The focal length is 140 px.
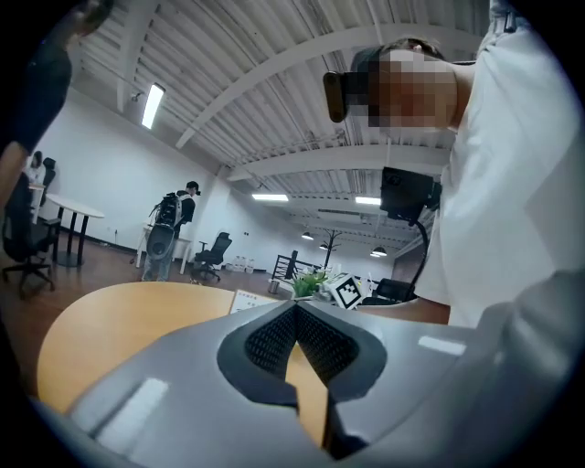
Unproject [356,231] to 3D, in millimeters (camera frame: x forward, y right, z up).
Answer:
(4589, 2213, 13)

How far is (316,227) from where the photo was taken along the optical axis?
5.149 meters

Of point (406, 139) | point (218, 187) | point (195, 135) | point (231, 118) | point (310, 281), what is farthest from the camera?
point (218, 187)

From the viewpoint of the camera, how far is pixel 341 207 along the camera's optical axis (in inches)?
152.74

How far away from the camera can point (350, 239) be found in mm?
4976

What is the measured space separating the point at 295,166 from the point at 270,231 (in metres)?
3.457

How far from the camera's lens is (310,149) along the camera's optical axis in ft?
7.910

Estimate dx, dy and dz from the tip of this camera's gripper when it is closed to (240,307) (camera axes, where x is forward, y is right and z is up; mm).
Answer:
(139, -114, -100)

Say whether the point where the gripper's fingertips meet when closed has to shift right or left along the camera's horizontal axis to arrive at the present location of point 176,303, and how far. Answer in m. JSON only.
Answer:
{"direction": "left", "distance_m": 0.531}

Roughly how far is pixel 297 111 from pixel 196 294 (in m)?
2.450

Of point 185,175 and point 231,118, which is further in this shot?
point 185,175

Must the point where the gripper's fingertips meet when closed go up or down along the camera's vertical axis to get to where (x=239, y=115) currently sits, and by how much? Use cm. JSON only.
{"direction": "up", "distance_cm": 208.5}

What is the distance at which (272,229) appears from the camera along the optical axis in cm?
558.4

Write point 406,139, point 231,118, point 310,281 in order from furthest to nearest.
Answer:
point 231,118 → point 406,139 → point 310,281

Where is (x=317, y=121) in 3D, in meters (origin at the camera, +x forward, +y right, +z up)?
(1.753, 0.375, 1.701)

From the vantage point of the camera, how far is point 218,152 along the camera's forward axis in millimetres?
3091

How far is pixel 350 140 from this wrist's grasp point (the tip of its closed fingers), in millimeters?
2542

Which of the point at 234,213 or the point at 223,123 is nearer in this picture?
the point at 223,123

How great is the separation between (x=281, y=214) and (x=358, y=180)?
3.470 meters

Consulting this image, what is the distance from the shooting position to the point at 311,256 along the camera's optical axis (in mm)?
5050

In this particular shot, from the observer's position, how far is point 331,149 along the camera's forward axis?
85.43 inches

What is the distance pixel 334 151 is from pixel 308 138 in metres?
0.505

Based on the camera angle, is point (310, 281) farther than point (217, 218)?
No

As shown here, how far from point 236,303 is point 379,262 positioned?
212.14 inches

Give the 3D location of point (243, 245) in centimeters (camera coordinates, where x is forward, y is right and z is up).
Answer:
(492.3, -183.4, -49.6)

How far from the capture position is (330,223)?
4981mm

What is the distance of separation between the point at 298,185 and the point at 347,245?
289.3 cm
